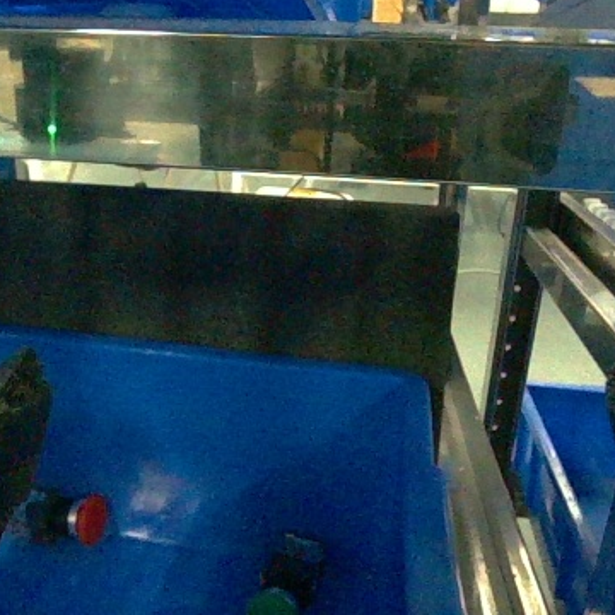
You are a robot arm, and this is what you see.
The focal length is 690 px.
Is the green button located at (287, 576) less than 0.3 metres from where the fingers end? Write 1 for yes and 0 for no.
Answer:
0
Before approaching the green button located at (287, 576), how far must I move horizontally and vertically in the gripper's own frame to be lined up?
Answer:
right 0.001 metres and down 0.389 metres
